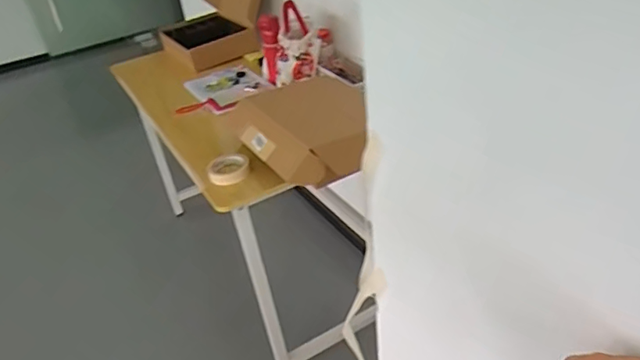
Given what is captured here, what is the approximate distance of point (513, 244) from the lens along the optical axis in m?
0.56

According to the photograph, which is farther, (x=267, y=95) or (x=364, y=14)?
(x=267, y=95)

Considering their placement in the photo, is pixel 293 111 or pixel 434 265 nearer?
pixel 434 265

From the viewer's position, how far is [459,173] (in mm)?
581

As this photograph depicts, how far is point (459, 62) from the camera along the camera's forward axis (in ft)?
1.78

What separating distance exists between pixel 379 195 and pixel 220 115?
3.170 feet

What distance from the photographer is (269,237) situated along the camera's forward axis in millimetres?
2036

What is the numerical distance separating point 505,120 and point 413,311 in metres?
0.29

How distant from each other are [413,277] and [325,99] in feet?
2.44

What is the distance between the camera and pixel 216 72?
67.89 inches

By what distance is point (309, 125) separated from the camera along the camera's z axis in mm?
1329

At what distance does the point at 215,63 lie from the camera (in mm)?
1791

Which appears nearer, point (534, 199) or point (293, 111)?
point (534, 199)

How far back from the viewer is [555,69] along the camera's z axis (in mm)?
507

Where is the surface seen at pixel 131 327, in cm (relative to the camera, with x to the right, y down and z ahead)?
(-59.1, 46.3, 164.6)

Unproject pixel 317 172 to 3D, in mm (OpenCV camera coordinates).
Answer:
(-5, -16, 1089)

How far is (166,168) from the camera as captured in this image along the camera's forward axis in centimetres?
224.9

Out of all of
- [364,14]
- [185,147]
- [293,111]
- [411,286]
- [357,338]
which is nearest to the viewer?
[364,14]

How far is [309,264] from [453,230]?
5.182 ft

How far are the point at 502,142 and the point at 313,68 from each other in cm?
102.1

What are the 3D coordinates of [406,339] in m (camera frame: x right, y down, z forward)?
(0.123, 0.226, 0.737)

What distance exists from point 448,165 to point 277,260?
5.203 ft

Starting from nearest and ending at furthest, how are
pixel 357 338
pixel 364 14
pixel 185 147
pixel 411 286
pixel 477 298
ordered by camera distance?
pixel 364 14, pixel 477 298, pixel 411 286, pixel 357 338, pixel 185 147
